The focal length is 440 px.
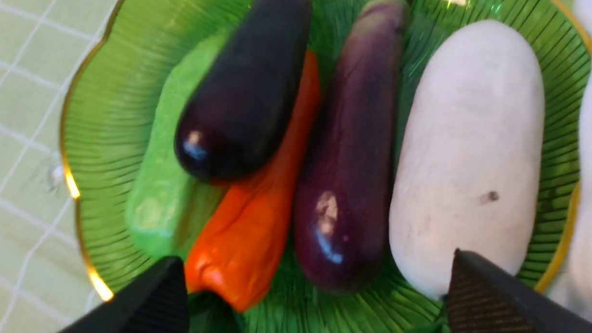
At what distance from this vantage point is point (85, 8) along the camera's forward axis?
0.305m

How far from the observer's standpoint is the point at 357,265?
0.161 meters

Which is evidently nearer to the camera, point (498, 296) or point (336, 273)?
point (498, 296)

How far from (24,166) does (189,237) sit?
0.163 metres

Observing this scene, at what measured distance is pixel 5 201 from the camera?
0.882ft

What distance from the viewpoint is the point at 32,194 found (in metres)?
0.267

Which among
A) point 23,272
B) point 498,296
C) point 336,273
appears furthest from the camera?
point 23,272

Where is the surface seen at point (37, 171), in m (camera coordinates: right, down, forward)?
(-0.161, 0.003, 0.271)

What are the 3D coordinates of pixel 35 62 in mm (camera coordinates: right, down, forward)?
(-177, -71, 297)

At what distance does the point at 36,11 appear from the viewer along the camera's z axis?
31.1 cm

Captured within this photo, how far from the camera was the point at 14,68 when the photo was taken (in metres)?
0.298

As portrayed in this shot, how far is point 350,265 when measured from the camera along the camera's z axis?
0.526 ft

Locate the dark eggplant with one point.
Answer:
(249, 87)

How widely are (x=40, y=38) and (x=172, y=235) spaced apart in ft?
0.713

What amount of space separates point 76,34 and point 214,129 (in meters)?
0.201

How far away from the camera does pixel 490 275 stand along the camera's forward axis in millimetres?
98

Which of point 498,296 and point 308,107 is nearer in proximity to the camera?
point 498,296

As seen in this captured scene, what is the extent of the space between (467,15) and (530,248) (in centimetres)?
12.1
